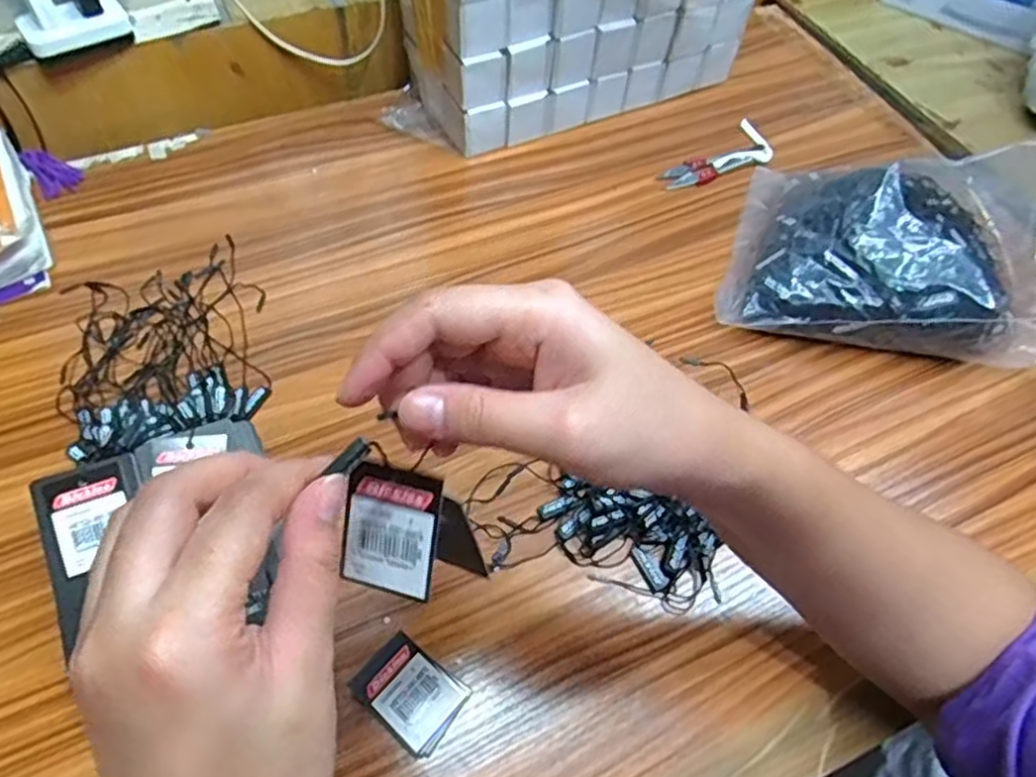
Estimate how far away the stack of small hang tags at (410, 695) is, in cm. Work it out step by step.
Endpoints: (368, 660), (448, 728)
Actual span ≈ 5.5 cm
Span in the image = √((448 - 368)² + (728 - 660)²) = 105 px
Focal length ≈ 700 px
Distance from the camera = focal length · actual span / span in the image = 700 · 5.5 / 105 = 36.7 cm
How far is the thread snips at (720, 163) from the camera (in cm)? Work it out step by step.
Endpoints: (666, 189), (757, 128)
Actual span ≈ 9.4 cm
Span in the image = √((757 - 666)² + (189 - 128)²) = 110 px
Distance from the camera = focal length · actual span / span in the image = 700 · 9.4 / 110 = 59.8 cm
